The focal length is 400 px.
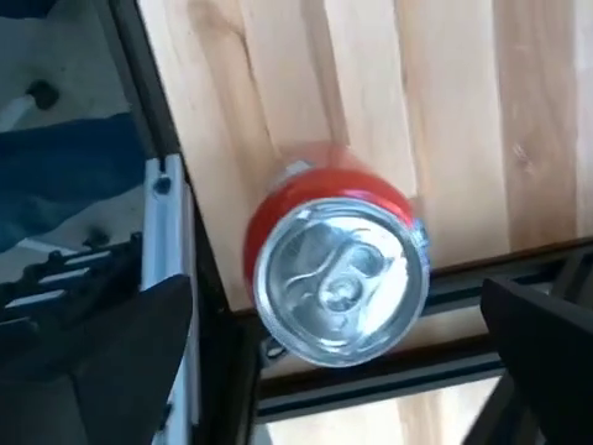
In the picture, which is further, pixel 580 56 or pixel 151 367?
pixel 580 56

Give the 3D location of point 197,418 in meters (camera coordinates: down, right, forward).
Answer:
(0.082, -0.042, 0.168)

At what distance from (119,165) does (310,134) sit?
593 millimetres

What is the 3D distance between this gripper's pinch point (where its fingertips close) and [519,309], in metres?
0.042

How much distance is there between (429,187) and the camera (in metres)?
0.240

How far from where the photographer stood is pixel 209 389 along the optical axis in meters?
0.184

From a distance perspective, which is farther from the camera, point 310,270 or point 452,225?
point 452,225

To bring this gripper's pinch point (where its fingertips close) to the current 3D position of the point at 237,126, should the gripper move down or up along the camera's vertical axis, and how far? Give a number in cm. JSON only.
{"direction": "up", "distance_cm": 7.3}

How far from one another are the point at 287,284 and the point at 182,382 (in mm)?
81

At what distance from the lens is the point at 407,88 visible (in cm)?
22.3

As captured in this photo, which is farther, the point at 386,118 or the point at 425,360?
the point at 425,360

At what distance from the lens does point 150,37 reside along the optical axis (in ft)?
0.711

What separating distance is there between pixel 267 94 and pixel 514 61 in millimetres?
139

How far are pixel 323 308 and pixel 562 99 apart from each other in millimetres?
199

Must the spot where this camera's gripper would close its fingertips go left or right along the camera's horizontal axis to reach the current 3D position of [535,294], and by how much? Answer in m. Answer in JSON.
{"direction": "right", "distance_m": 0.041}

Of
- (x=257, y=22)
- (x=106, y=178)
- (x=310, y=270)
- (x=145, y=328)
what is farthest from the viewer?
(x=106, y=178)

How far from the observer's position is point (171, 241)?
0.687 ft

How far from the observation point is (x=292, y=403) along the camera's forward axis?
0.846ft

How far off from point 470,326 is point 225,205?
178 millimetres

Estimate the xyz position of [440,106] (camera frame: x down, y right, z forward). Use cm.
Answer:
(-6.6, 8.2, 22.5)

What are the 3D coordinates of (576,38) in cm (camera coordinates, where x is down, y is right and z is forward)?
(-10.1, 15.4, 21.4)

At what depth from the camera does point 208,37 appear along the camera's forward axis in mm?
216

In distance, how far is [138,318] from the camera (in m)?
0.079

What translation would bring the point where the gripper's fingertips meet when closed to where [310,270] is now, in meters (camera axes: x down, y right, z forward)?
(-0.004, -0.010, 0.017)

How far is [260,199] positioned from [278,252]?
12.2 centimetres

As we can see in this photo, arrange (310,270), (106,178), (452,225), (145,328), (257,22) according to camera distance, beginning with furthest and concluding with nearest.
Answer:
1. (106,178)
2. (452,225)
3. (257,22)
4. (310,270)
5. (145,328)

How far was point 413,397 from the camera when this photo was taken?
262 mm
